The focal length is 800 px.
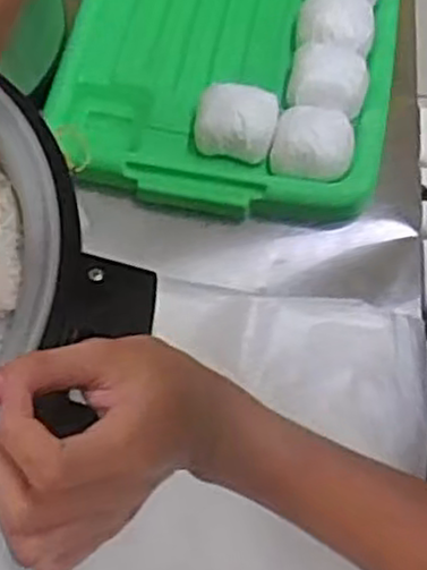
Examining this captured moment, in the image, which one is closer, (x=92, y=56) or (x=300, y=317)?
(x=300, y=317)

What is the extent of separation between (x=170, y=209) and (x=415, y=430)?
30.5 centimetres

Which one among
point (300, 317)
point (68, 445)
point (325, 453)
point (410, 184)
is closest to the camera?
point (68, 445)

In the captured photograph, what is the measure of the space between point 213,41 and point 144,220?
0.240 meters

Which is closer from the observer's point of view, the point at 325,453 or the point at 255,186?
the point at 325,453

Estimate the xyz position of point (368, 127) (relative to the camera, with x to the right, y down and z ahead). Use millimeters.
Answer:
(161, -163, 828)

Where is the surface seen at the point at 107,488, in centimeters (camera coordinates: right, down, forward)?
(-4.3, 8.0, 33.1)

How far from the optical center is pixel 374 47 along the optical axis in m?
0.858

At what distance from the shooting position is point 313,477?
38.6 centimetres

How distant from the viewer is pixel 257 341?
0.729 metres

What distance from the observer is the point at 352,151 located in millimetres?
797

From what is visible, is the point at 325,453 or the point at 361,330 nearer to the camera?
the point at 325,453

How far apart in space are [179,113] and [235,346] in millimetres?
283

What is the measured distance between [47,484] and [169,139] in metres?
0.555

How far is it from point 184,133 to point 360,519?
1.692 ft

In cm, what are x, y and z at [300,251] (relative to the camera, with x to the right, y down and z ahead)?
(8.4, -3.4, 78.8)

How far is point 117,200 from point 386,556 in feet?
1.701

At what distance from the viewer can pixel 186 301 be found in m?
0.745

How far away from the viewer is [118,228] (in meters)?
0.824

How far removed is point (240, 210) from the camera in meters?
0.805

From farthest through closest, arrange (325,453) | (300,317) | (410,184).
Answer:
(410,184) > (300,317) > (325,453)

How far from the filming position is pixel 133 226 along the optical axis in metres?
0.827

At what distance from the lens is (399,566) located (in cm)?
37.1
